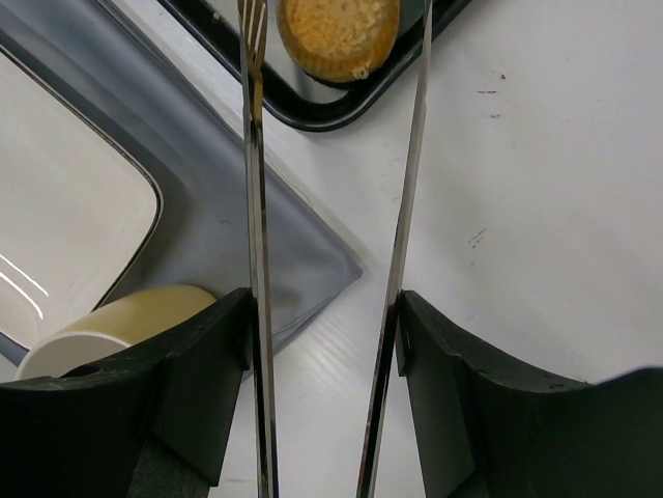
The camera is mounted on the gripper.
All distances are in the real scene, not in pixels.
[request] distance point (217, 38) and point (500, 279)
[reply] 22.3 cm
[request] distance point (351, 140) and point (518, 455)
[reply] 21.4 cm
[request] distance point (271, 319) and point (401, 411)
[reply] 11.5 cm
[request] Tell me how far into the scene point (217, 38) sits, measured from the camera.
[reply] 22.5 cm
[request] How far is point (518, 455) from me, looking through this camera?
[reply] 5.6 cm
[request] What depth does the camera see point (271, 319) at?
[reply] 27.0 cm
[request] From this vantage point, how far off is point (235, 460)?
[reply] 30.9 cm
